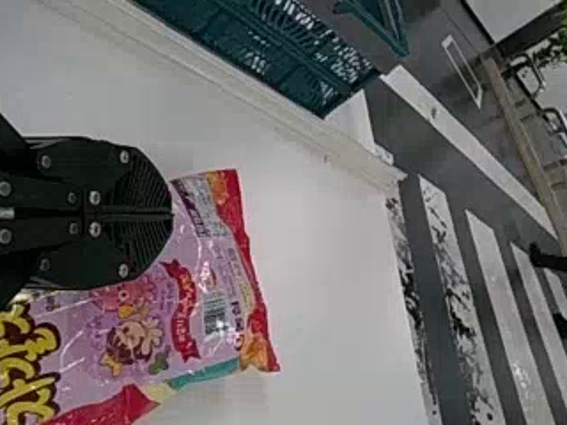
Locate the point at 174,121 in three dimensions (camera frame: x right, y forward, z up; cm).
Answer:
(-10.9, 38.8, 9.2)

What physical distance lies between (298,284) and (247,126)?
0.642ft

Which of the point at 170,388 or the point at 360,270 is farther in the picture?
the point at 360,270

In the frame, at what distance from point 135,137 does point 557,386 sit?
387.2 centimetres

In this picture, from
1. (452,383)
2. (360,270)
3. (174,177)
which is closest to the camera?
(174,177)

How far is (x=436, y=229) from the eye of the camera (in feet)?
8.69

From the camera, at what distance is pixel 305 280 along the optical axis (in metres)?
0.42

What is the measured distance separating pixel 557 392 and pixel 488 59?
22.564 ft

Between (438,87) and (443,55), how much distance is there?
1.27 m

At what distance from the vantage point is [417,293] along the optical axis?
2.12m

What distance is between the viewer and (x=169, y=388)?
258 mm

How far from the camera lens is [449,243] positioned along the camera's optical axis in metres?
2.70

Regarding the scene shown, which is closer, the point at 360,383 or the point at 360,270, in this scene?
the point at 360,383

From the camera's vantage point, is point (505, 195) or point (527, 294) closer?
point (527, 294)

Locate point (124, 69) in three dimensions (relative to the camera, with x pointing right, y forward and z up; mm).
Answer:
(-152, 371, 138)

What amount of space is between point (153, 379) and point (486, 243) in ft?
11.55

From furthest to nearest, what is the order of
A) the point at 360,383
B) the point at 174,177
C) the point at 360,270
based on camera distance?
the point at 360,270, the point at 360,383, the point at 174,177

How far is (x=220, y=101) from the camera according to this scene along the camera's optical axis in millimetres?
447

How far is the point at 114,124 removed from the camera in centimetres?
34.0

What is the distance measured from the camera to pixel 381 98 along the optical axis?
2938 millimetres

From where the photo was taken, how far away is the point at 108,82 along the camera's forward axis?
0.35 m

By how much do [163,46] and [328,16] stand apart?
0.597ft

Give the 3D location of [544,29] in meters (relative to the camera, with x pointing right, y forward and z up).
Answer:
(6.163, 8.850, 4.333)
